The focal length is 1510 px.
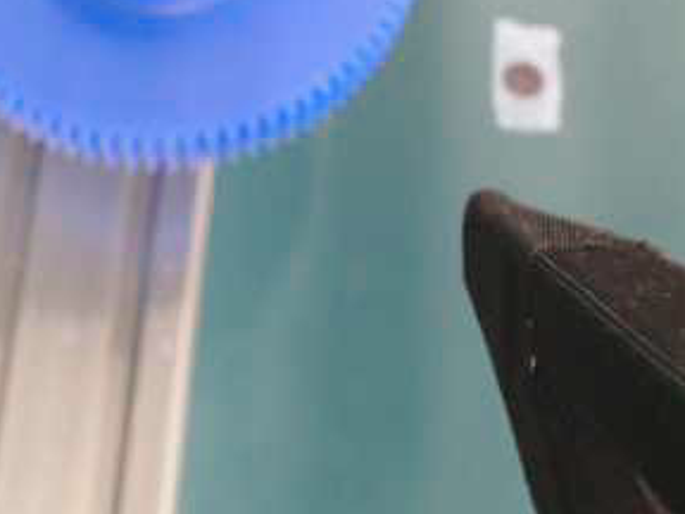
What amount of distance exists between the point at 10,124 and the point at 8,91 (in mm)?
42

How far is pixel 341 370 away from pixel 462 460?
0.123 feet

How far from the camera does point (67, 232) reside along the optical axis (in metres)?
0.381

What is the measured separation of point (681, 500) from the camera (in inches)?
4.27

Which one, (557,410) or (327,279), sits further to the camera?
(327,279)

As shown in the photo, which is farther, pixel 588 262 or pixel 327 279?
pixel 327 279

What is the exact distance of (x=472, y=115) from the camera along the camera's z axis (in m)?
0.413

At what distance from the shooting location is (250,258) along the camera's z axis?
39.4cm

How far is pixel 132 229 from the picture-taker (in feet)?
1.254

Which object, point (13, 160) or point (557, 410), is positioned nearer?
point (557, 410)

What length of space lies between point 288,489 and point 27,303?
0.079 meters

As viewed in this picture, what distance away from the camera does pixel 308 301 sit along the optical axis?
15.41 inches

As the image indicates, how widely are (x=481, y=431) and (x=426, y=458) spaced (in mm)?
16

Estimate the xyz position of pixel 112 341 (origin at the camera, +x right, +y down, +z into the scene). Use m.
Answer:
(-0.057, 0.021, 0.374)

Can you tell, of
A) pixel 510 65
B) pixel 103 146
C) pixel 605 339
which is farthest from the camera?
pixel 510 65

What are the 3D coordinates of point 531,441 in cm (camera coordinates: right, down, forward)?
(1.8, 1.7, 14.6)

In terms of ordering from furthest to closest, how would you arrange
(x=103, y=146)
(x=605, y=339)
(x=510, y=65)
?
(x=510, y=65) → (x=103, y=146) → (x=605, y=339)

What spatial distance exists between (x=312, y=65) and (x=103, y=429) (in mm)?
101

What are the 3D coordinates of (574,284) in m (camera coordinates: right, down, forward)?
(0.020, 0.002, 0.129)

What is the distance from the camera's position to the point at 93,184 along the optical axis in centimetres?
38.5

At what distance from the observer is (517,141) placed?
1.348ft

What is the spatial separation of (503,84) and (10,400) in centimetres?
15.7

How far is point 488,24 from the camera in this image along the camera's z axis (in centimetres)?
42.3
